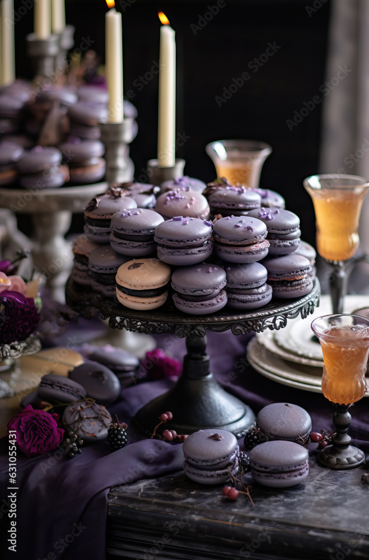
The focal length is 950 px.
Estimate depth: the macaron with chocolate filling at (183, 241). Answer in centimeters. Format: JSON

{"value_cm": 79.2}

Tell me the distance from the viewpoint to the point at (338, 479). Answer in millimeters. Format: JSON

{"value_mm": 789}

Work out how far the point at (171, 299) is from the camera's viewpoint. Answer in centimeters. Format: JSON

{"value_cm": 83.0}

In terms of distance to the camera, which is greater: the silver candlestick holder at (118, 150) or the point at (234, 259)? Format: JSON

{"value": "silver candlestick holder at (118, 150)"}

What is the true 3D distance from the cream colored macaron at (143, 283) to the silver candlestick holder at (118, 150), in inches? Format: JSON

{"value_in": 10.0}

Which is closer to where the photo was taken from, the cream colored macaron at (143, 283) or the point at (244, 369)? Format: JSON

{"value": "cream colored macaron at (143, 283)"}

